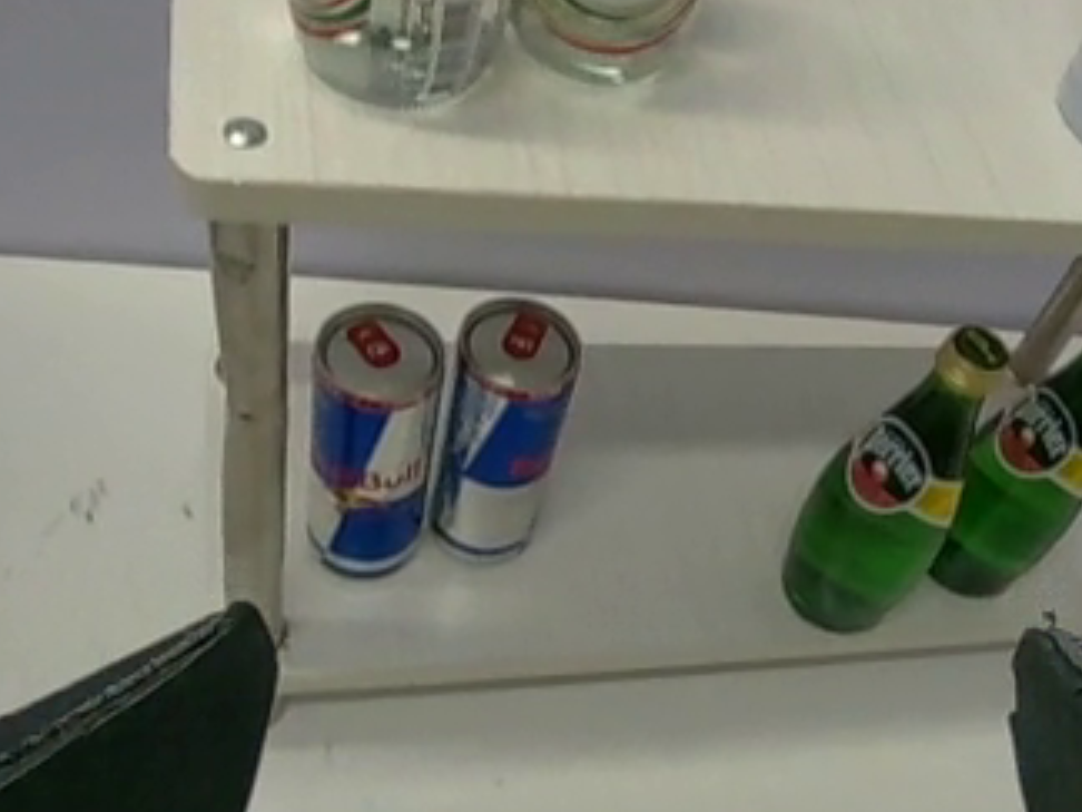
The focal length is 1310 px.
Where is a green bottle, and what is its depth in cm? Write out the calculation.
Location: (876, 512)
Edges: (846, 447), (955, 507)
Apparent size = √((955 − 846)² + (507 − 447)²) = 124 px
Physical size ≈ 5.5 cm
Distance from the camera = focal length × physical size / apparent size = 1310 × 5.5 / 124 = 58.1 cm
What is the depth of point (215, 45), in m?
0.386
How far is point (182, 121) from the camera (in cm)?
36.3
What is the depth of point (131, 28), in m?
0.656
